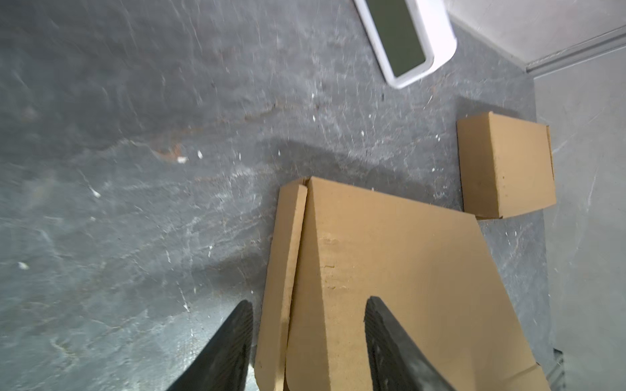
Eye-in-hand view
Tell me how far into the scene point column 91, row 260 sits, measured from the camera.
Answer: around 0.156 m
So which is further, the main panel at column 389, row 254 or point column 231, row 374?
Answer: the main panel at column 389, row 254
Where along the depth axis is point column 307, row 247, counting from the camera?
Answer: around 0.174 m
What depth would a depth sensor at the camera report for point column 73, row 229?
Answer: around 0.151 m
